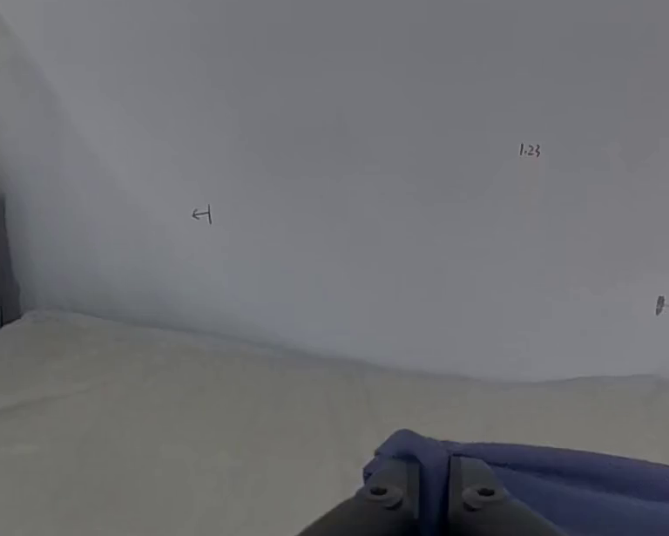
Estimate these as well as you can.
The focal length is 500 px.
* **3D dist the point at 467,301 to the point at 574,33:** 562 mm
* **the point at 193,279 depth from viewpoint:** 1078 mm
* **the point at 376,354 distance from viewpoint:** 1038 mm
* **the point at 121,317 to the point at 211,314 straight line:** 259 mm
